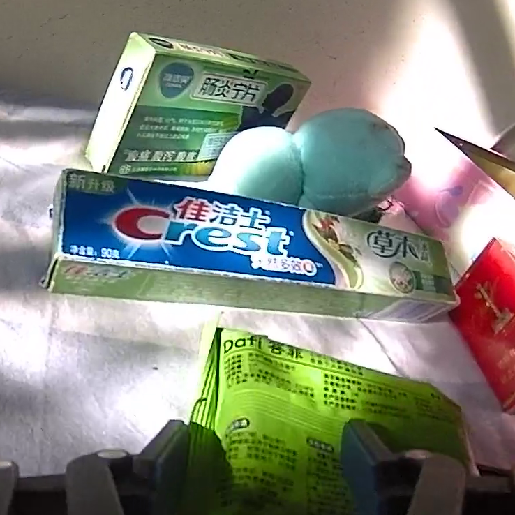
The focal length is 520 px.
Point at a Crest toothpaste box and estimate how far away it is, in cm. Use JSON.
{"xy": [135, 239], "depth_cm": 18.5}
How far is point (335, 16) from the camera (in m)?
0.34
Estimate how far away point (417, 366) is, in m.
0.25
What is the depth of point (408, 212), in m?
0.41
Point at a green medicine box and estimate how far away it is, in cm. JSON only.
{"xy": [177, 98], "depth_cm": 25.2}
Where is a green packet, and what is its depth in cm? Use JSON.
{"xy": [266, 488], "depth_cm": 13.1}
